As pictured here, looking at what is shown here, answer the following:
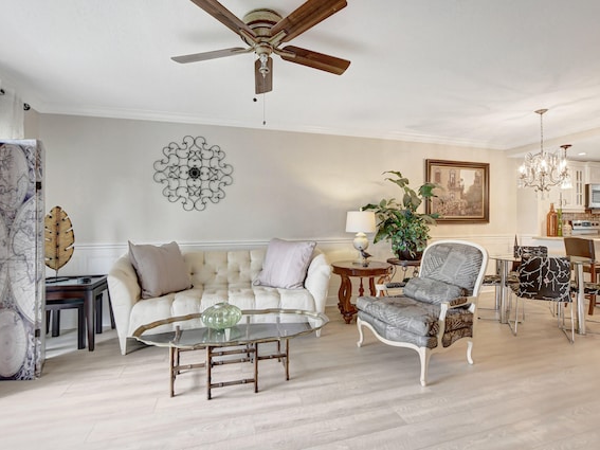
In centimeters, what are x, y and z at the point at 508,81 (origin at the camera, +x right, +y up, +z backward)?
(180, 124, -282)

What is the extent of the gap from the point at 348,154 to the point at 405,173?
0.92 metres

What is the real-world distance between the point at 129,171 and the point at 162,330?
194 centimetres

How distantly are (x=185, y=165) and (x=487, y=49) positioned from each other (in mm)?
3127

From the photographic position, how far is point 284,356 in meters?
2.34

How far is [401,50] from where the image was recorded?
234 centimetres

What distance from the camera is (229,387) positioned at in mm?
2291

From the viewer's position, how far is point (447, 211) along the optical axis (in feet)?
15.9

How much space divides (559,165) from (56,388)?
5.19 meters

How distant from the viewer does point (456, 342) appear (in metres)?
2.55

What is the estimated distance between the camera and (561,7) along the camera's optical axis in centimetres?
185

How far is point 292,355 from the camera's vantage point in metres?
2.82

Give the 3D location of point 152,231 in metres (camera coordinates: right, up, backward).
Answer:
(-1.69, -0.07, -3.80)

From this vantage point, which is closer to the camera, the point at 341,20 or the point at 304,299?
the point at 341,20

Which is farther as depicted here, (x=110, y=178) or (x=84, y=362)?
(x=110, y=178)

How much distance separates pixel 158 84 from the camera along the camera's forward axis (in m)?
2.96

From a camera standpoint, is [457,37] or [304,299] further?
[304,299]

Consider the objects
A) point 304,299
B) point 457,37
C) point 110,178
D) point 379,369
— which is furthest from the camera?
point 110,178

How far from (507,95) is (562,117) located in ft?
3.65

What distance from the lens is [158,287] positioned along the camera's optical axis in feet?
9.93

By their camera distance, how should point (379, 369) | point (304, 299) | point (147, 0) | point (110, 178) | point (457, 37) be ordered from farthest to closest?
point (110, 178) > point (304, 299) > point (379, 369) > point (457, 37) > point (147, 0)

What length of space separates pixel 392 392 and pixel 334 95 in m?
2.62

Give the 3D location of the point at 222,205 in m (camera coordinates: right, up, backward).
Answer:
(-0.93, 0.23, -3.99)
